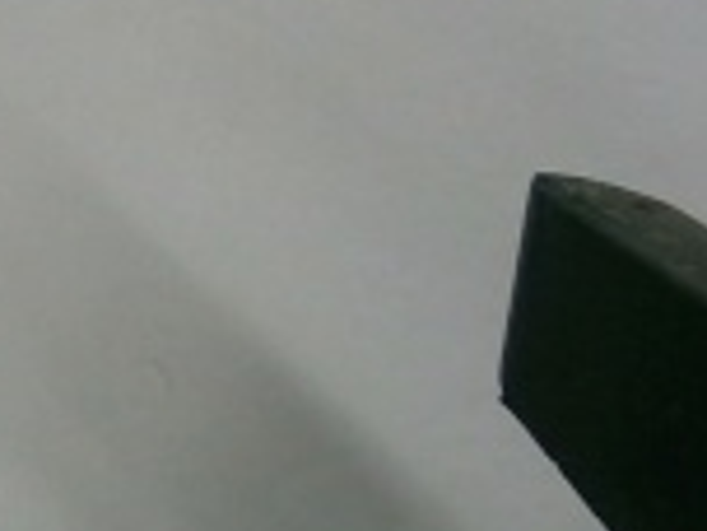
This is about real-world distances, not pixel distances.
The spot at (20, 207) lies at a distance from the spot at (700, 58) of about 4 in.
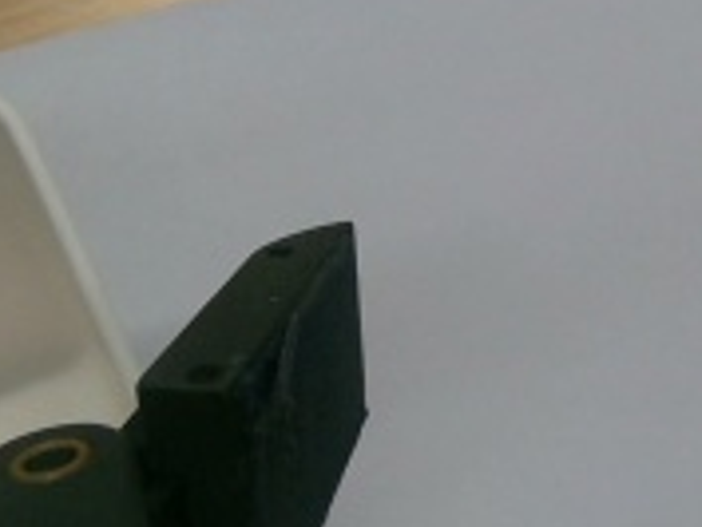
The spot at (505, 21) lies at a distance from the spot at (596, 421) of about 7 in.
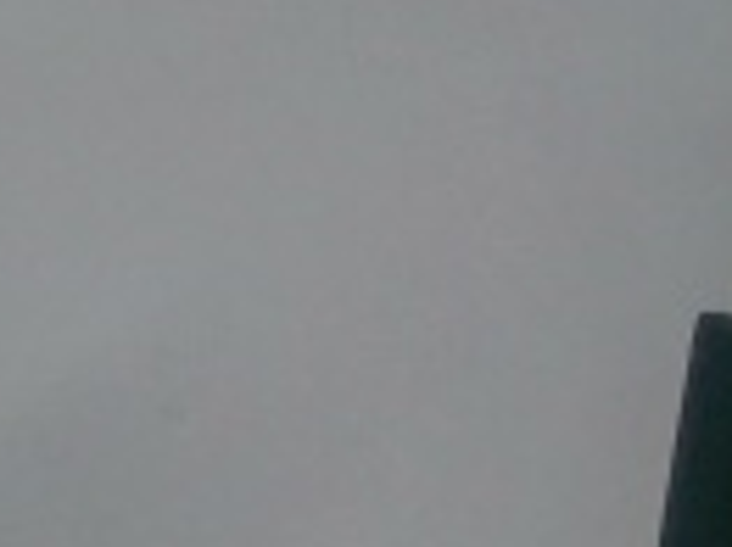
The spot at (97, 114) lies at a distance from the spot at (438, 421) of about 4 in.
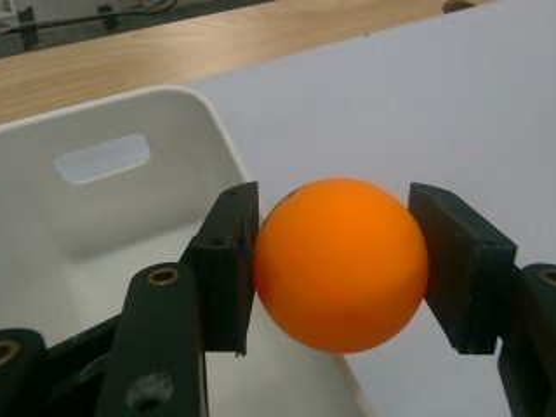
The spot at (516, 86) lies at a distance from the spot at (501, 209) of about 6 in.
